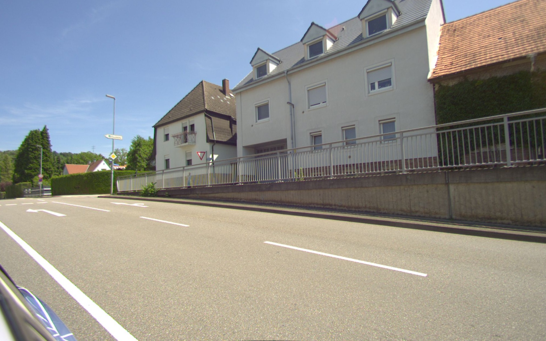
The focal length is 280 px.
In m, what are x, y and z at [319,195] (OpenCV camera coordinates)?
(1.87, 0.93, 10.52)

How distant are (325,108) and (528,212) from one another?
12020 millimetres

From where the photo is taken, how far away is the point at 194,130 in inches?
1121

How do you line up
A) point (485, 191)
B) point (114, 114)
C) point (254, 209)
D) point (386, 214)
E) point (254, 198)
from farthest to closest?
point (114, 114)
point (254, 198)
point (254, 209)
point (386, 214)
point (485, 191)

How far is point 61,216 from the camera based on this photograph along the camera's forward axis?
10841mm

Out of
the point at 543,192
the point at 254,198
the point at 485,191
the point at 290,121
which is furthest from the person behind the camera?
the point at 290,121

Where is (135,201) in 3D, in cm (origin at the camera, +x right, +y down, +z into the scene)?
(-840, 194, 1784)

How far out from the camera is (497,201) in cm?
710

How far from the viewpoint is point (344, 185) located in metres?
9.74

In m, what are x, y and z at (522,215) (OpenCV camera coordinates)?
(6.08, 1.08, 6.78)

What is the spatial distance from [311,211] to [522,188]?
555 cm

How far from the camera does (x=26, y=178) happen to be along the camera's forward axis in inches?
2257

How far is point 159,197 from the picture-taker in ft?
60.6

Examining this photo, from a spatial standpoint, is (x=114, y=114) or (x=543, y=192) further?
(x=114, y=114)

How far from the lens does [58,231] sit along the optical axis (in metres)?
7.54

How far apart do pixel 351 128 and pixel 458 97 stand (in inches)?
210

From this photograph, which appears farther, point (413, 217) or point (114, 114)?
point (114, 114)

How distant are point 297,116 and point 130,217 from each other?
12222mm

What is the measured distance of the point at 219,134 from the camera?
83.4 ft

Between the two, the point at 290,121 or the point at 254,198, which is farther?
the point at 290,121

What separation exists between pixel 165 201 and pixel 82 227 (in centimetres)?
785

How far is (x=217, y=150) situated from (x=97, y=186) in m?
20.5

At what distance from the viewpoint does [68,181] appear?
37.1 meters
